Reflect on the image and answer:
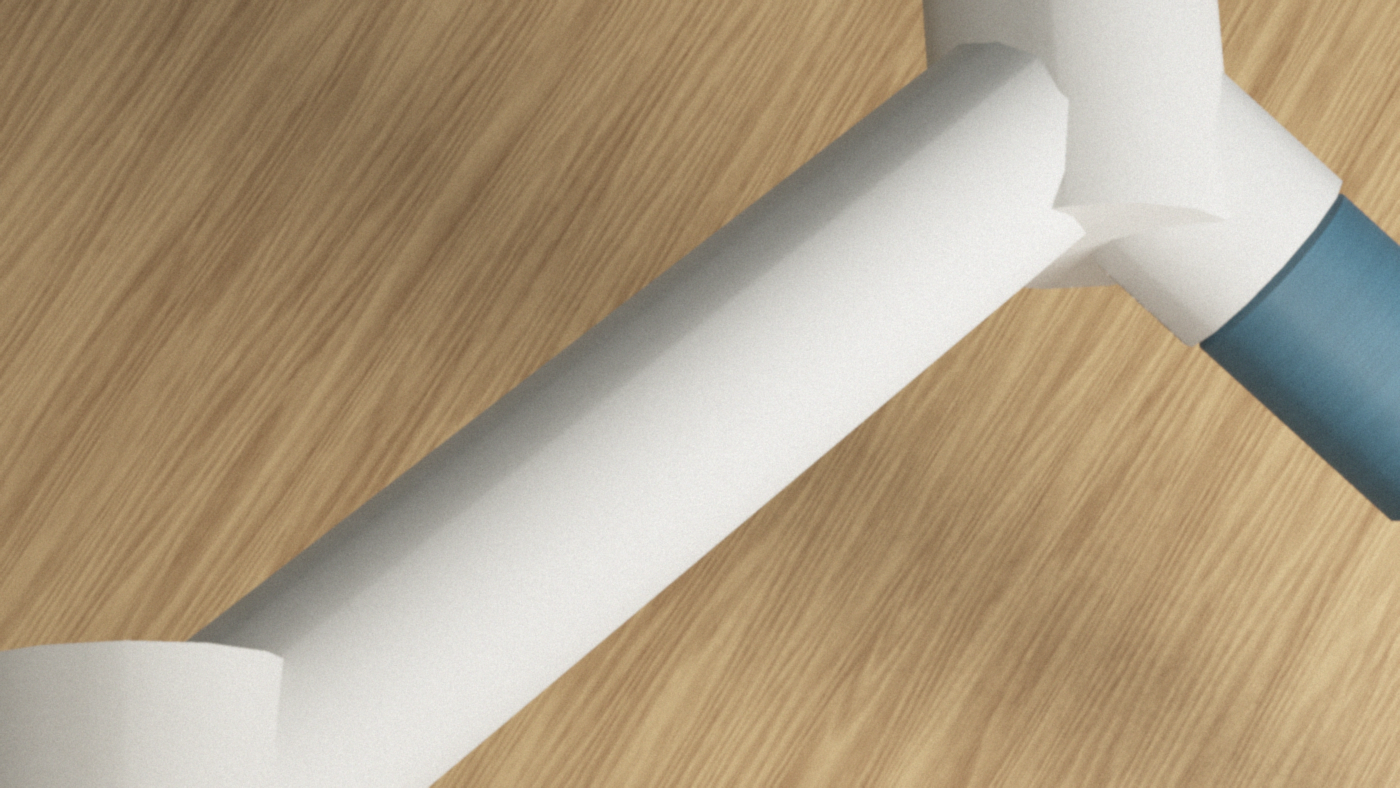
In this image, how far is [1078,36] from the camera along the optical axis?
96.7cm

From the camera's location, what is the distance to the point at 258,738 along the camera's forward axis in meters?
0.802

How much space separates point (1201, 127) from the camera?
0.974 metres

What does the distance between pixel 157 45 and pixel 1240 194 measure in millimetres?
482

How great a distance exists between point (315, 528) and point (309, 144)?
0.141 metres

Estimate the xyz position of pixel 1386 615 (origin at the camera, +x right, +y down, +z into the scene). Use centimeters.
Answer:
(23.7, 7.7, 125.5)

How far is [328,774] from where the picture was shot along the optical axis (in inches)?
32.04

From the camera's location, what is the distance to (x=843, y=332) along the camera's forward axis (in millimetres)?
911

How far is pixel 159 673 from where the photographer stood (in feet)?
2.590

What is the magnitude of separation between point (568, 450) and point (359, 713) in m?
0.088

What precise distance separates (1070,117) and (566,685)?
1.204 ft

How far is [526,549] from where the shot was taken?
851 mm

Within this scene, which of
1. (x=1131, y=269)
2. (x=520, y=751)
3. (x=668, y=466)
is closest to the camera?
(x=668, y=466)

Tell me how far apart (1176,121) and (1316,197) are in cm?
4.8

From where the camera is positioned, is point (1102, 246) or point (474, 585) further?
point (1102, 246)

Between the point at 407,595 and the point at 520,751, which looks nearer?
the point at 407,595

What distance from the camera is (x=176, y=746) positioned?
30.99 inches

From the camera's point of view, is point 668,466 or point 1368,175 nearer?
point 668,466

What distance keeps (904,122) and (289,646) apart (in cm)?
23.4

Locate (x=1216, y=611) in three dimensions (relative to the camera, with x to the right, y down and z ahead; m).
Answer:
(0.179, 0.075, 1.256)

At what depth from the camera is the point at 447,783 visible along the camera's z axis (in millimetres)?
1243

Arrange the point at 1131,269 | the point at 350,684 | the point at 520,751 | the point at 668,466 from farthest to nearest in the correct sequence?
the point at 520,751, the point at 1131,269, the point at 668,466, the point at 350,684

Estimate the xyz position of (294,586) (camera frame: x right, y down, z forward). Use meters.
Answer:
(-0.093, 0.044, 0.836)
